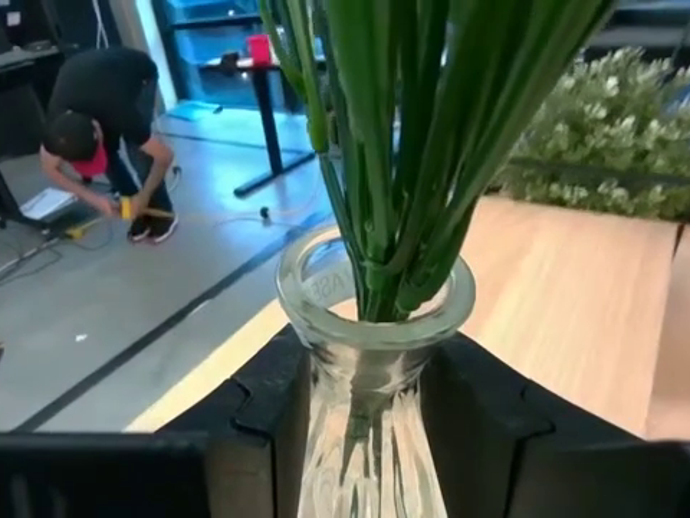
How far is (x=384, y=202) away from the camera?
73mm

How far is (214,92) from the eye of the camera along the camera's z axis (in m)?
4.12

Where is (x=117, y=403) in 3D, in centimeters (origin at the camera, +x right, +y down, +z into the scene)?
(-77.3, 48.9, 150.4)

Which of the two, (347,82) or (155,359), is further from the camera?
(155,359)

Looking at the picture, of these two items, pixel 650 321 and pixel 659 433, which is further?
pixel 659 433

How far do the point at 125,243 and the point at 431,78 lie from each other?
276.4 cm

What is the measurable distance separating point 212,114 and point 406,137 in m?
4.59

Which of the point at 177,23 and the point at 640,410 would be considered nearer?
the point at 640,410

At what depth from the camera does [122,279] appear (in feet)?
7.20

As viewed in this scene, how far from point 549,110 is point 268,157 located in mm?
3255

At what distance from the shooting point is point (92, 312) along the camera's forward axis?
1.97m

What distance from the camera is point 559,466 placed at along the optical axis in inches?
2.05

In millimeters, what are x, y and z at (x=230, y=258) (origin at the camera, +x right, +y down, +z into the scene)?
(-580, -4, 2305)

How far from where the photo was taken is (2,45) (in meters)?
2.54

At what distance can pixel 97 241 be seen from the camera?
2589mm

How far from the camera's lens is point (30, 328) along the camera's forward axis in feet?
6.22

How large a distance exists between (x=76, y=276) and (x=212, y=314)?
0.88 metres
